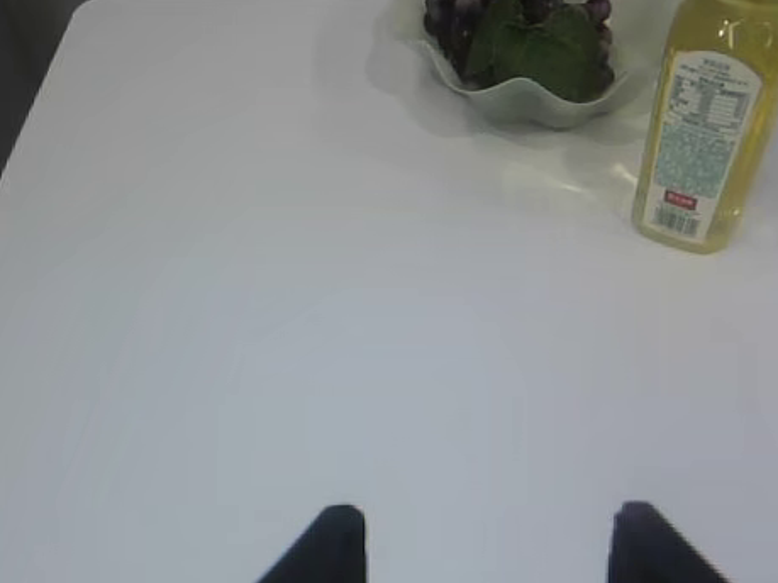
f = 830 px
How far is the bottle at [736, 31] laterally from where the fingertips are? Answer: 106 millimetres to the right, roughly.
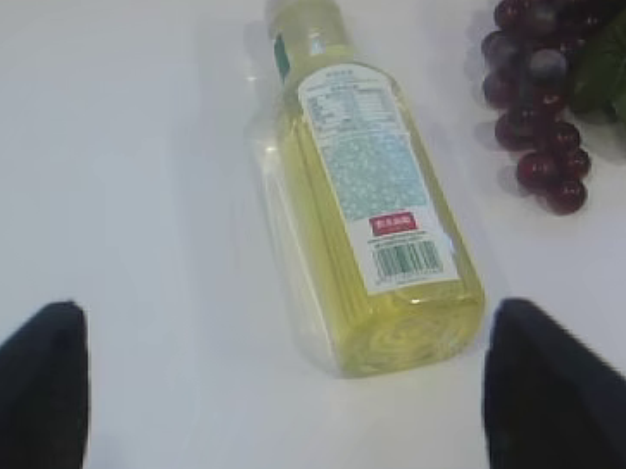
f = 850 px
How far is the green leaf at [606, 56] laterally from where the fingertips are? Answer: 167 millimetres to the right, roughly.
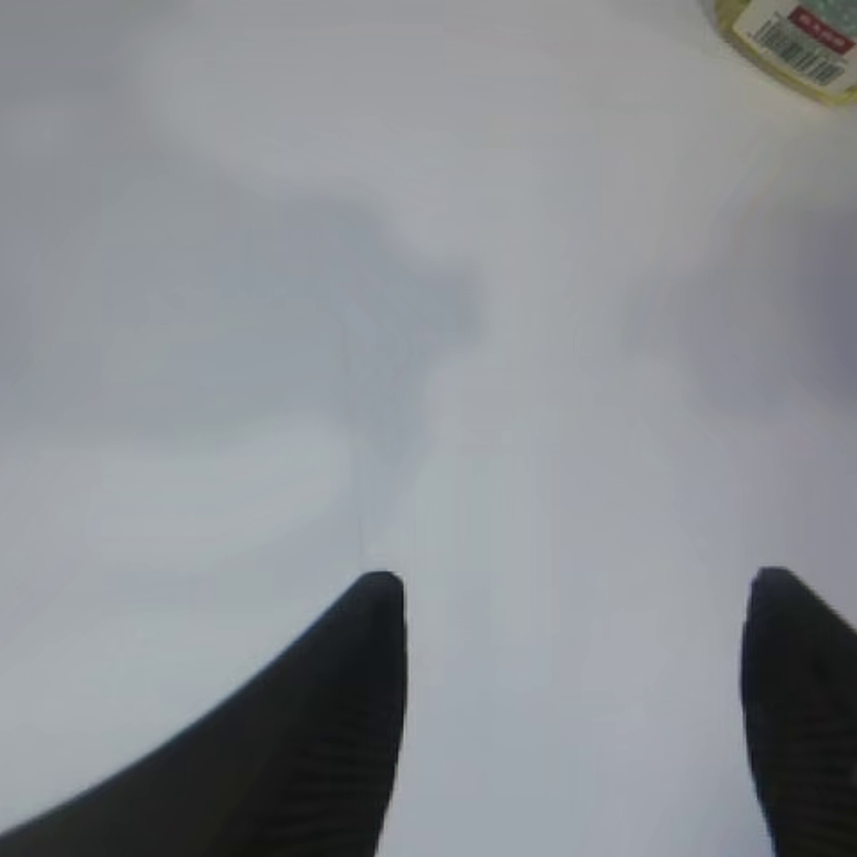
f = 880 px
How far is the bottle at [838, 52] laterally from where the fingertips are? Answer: 72 millimetres to the right, roughly.
